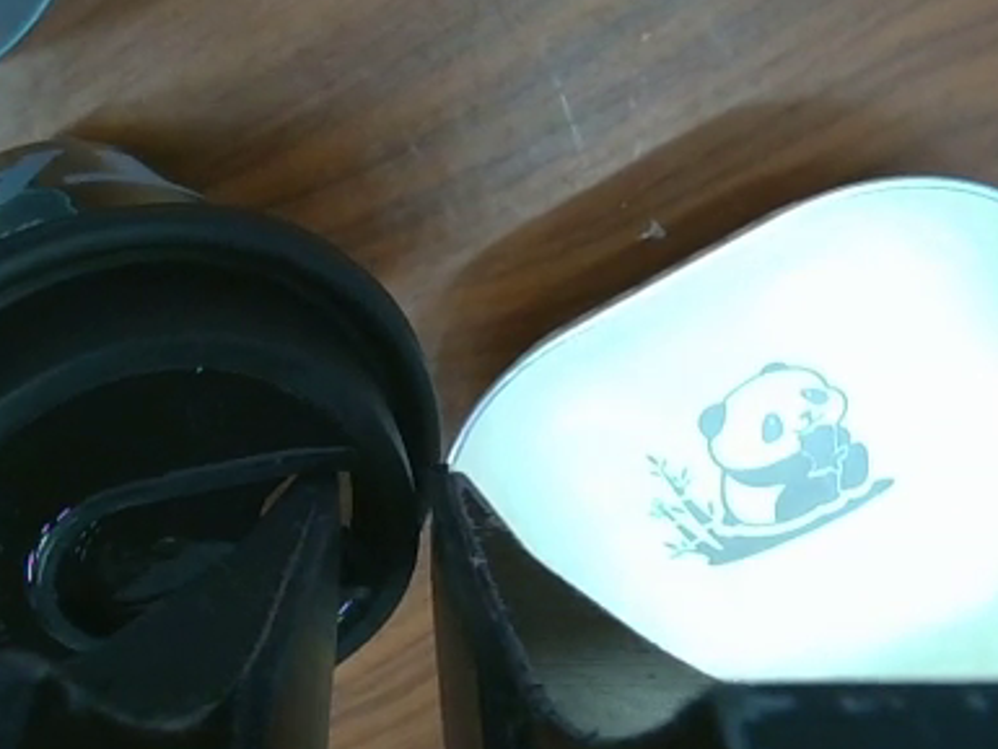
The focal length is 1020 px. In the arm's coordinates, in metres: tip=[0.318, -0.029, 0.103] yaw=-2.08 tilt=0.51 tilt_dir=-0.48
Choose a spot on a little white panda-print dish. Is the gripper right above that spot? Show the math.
Little white panda-print dish: at (838, 405)
Where the gripper would land: (382, 491)
Offset right in the image ≈ 0.107 m
Offset up in the image ≈ -0.025 m (measured in the arm's xy plane; from this camera angle, the point appears above the landing spot)
Image right, in the arm's axes = (cos(yaw), sin(yaw)) = (cos(-2.08), sin(-2.08)) = (-0.487, -0.873)
Image up, in the arm's axes = (-sin(yaw), cos(yaw)) = (0.873, -0.487)
Move = offset right × image right + offset up × image up = 0.107 × (-0.487, -0.873) + (-0.025) × (0.873, -0.487) = (-0.074, -0.081) m
Goal = tip + move = (0.318, -0.029) + (-0.074, -0.081) = (0.244, -0.110) m
Distance to move = √((-0.074)² + (-0.081)²) = 0.110 m
Lined up (within 0.02 m)? 0.110 ≥ 0.02, so no
